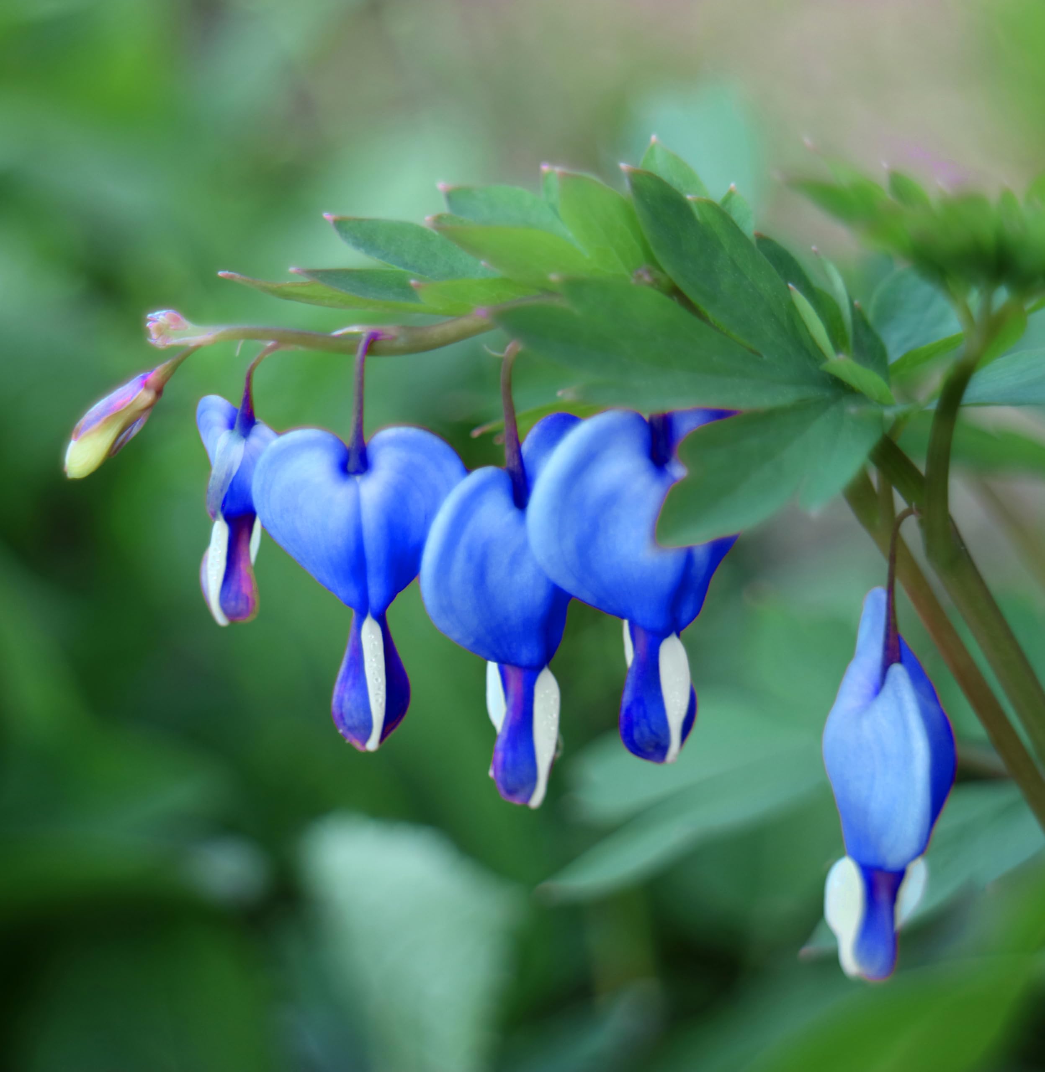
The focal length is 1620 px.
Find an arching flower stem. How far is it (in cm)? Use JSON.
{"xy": [891, 598], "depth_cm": 17.4}
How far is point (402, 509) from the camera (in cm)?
17.9
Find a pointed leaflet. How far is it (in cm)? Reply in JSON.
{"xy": [656, 351], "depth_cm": 16.2}
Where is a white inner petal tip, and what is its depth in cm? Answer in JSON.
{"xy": [374, 679], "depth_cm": 18.0}
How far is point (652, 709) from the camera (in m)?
0.17
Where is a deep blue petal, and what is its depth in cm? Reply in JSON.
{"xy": [616, 526], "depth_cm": 16.8}
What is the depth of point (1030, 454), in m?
0.21
